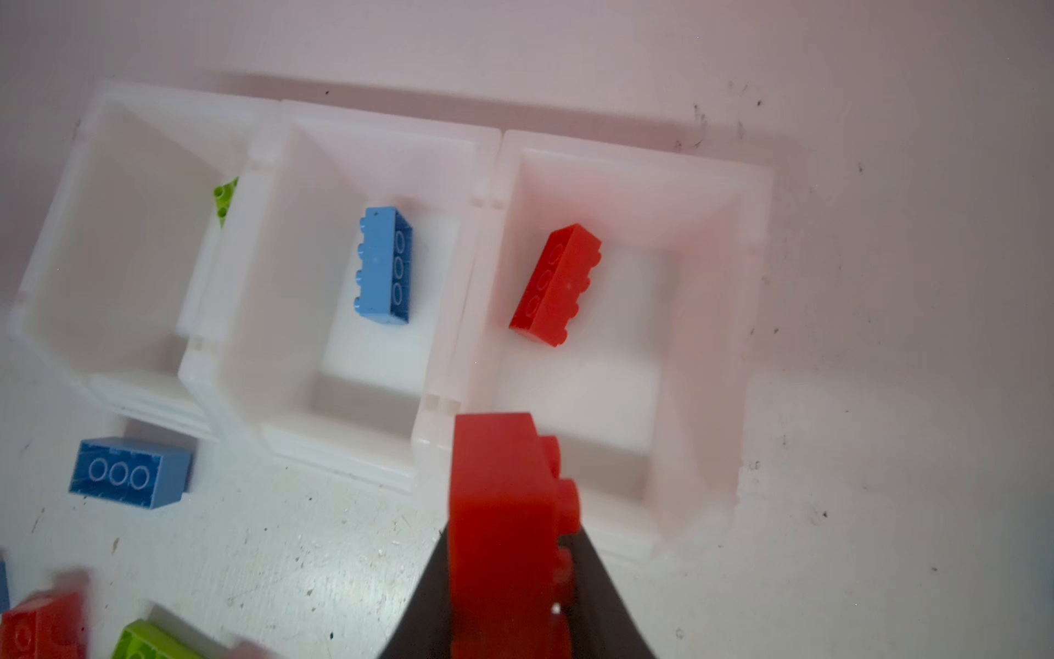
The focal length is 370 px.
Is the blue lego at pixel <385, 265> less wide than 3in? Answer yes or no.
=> yes
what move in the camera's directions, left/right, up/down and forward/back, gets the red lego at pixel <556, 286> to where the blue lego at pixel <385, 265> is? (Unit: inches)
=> 3.9 to the left, then 0.5 up, then 0.7 forward
